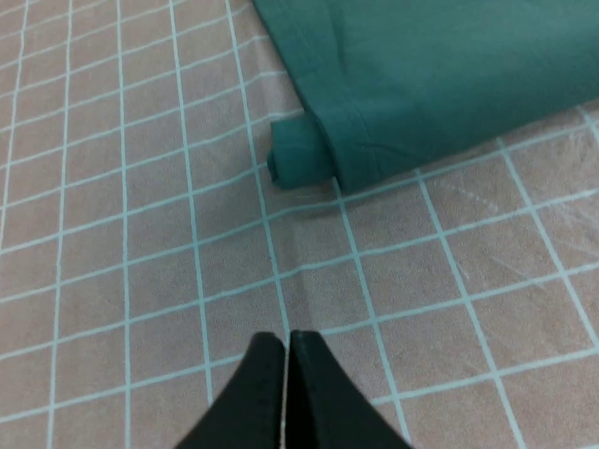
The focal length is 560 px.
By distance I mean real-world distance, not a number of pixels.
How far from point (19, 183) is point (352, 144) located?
0.253m

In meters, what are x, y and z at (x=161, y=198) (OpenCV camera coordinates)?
(-0.091, -0.017, 0.369)

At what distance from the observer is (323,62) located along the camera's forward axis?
15.35 inches

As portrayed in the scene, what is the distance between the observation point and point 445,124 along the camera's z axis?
0.317m

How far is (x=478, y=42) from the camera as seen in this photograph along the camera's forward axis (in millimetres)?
362

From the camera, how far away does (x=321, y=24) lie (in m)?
0.408

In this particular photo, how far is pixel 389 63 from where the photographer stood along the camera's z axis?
374 mm

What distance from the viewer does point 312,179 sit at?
325 mm

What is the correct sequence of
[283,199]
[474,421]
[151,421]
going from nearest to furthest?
1. [474,421]
2. [151,421]
3. [283,199]

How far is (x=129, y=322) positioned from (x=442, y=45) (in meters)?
0.261

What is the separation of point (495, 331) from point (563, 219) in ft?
0.230

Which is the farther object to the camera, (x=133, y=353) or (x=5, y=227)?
(x=5, y=227)

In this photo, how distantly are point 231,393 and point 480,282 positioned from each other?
0.226 m

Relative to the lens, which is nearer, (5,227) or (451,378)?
(451,378)

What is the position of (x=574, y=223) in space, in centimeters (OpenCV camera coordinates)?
(13.9, 0.0, 29.4)

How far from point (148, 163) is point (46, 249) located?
8.9cm

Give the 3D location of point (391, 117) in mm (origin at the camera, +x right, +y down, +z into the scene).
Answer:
(52, -61, 322)

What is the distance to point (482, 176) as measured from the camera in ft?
1.047

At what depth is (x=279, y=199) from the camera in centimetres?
34.4

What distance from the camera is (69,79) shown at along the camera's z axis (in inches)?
17.78

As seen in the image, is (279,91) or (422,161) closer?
(422,161)

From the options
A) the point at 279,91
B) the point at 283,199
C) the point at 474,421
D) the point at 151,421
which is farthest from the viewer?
the point at 279,91

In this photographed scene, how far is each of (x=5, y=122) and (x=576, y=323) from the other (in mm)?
424
